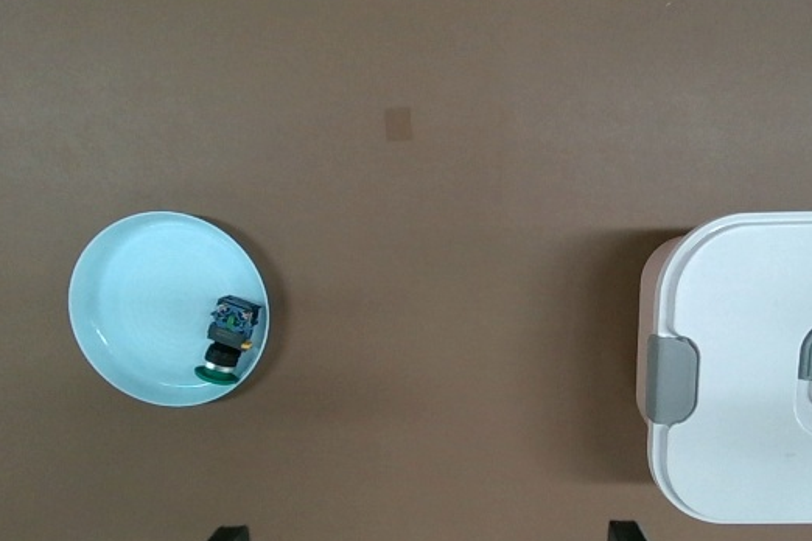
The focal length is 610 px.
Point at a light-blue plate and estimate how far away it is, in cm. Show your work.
Pixel: (150, 277)
Edges: (101, 375), (233, 243)
Size in pixels = sqrt((233 - 101)^2 + (375 - 243)^2) = 187 px
True size: about 18.3 cm
Depth = focal length * true size / size in pixels = 610 * 18.3 / 187 = 59.7 cm
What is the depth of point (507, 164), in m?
0.561
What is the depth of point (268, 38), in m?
0.538
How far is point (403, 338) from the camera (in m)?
0.588
